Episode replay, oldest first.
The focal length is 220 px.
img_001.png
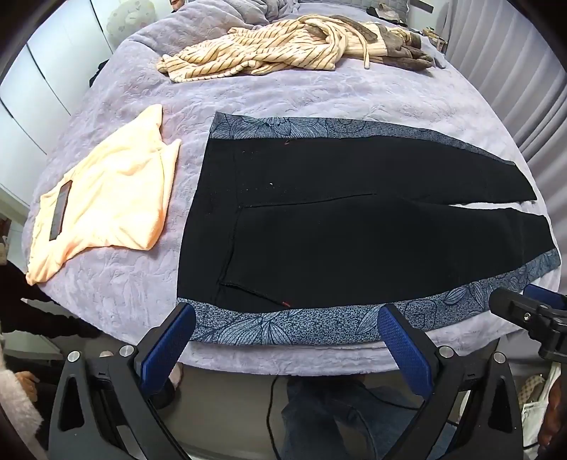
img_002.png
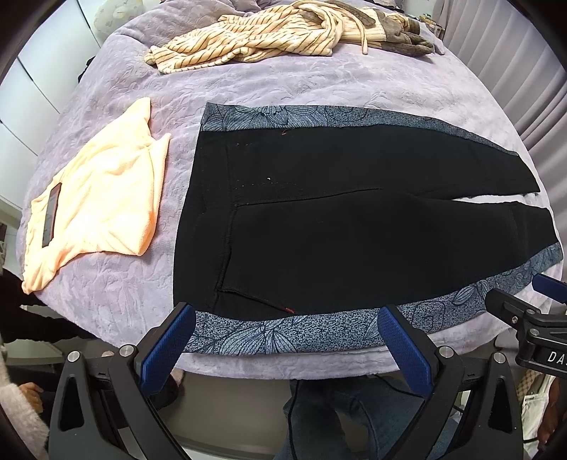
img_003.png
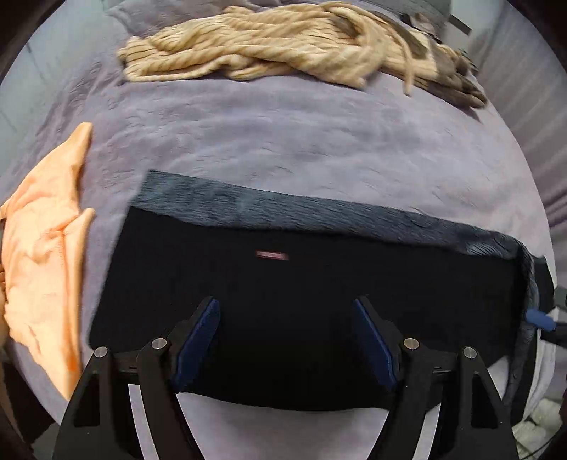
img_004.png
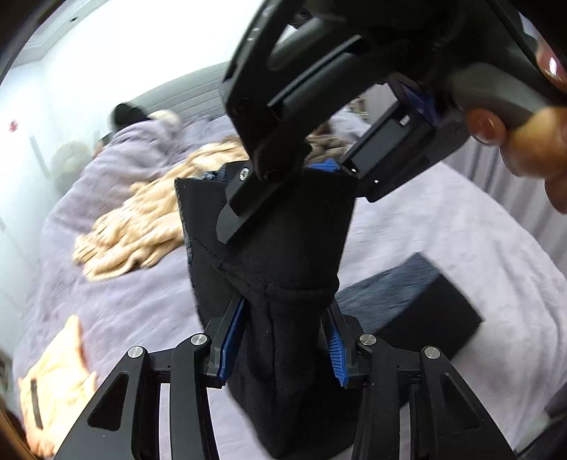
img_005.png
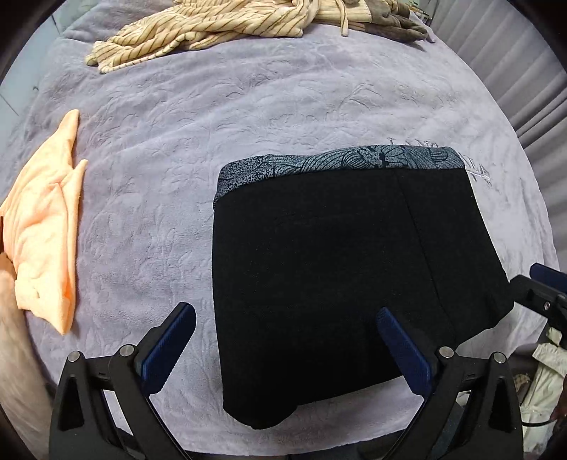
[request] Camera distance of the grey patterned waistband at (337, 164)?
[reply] approx. 17.0 centimeters
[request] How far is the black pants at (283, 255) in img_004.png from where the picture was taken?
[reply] approx. 8.3 centimeters
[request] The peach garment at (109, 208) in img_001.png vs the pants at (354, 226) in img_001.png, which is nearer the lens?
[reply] the pants
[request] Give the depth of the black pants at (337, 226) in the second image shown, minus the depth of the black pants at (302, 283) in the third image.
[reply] 5.9 centimeters
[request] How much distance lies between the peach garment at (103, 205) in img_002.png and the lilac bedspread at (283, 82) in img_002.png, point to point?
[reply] approx. 39.2 centimeters
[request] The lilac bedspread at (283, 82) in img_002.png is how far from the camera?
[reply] approx. 33.8 centimeters
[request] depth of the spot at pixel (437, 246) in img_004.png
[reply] approx. 32.9 centimeters
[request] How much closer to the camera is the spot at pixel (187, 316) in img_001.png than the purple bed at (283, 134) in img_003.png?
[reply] 13.1 centimeters
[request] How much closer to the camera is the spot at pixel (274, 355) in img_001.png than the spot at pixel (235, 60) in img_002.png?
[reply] 14.3 centimeters
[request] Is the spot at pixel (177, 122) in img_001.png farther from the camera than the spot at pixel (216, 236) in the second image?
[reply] yes
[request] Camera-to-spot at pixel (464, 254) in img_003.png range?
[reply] approx. 19.6 centimeters
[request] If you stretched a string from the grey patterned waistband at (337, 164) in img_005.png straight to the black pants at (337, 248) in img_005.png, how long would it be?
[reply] approx. 7.1 centimeters
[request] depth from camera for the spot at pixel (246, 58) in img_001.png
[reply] approx. 40.3 centimeters
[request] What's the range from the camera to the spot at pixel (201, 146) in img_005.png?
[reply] approx. 22.5 centimeters
